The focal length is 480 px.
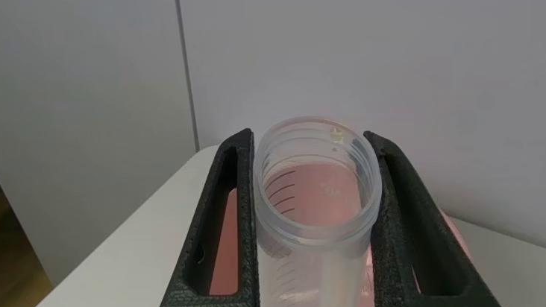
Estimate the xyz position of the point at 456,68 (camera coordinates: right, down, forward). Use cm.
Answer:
(11.7, -5.4, 30.8)

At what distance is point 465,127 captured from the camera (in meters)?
0.33

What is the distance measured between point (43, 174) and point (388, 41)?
0.54 metres

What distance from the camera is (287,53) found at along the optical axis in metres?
0.36

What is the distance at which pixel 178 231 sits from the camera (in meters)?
0.38

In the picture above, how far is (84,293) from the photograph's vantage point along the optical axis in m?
0.33

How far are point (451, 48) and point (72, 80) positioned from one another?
1.224 feet

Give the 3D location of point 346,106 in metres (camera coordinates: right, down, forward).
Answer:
(0.055, -0.036, 0.366)

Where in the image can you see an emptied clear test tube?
[315,197]

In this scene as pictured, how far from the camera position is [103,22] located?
16.70 inches

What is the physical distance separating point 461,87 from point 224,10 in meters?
0.18

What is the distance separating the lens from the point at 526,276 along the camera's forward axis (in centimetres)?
33.2

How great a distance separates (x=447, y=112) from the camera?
33.0 centimetres

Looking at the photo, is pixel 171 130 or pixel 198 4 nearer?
pixel 198 4

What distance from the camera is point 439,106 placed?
0.33m

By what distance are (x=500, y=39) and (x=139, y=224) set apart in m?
0.29

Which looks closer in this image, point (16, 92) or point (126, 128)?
point (126, 128)

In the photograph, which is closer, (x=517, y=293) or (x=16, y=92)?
(x=517, y=293)
